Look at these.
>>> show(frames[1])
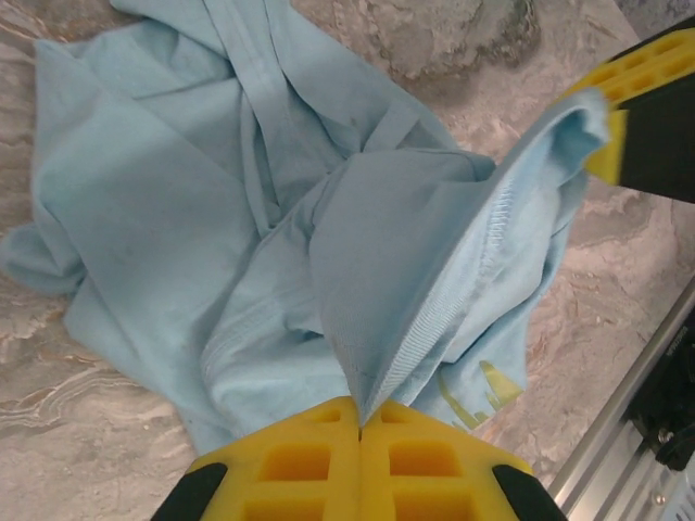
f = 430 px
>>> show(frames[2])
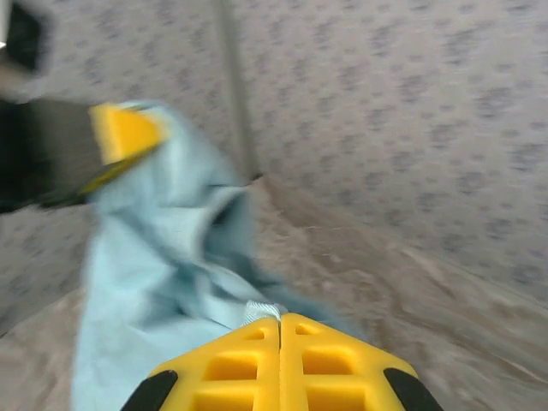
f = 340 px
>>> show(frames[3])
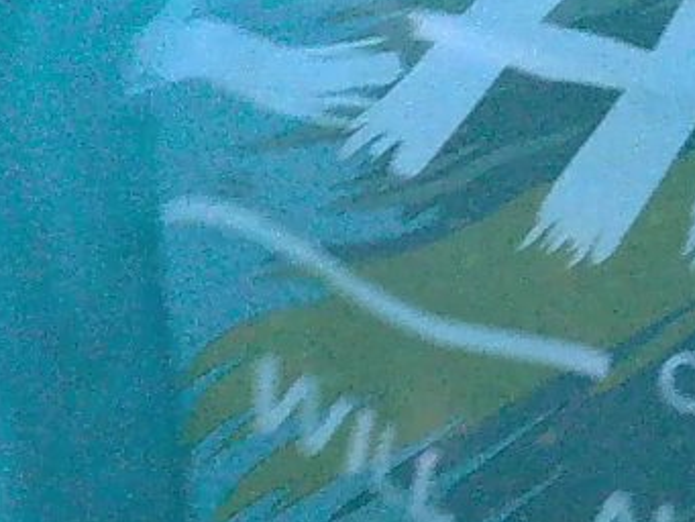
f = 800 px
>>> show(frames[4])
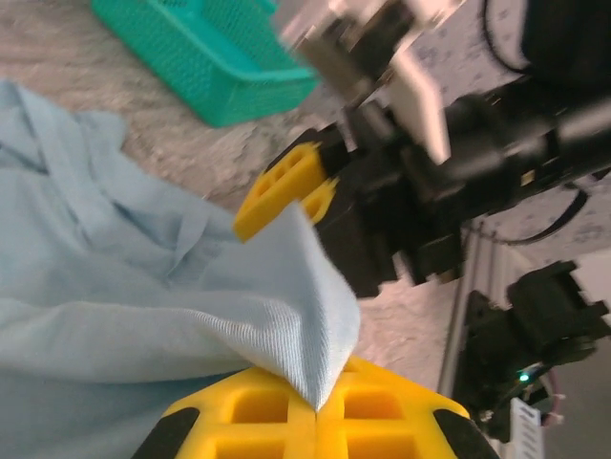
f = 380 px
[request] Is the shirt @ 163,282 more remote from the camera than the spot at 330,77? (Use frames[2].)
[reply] nope
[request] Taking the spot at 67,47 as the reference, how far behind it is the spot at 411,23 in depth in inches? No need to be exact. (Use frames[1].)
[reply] 5 inches
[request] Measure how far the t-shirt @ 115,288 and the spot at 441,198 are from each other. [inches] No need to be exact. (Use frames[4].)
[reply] 10 inches
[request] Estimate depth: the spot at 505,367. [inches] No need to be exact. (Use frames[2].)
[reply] 18 inches
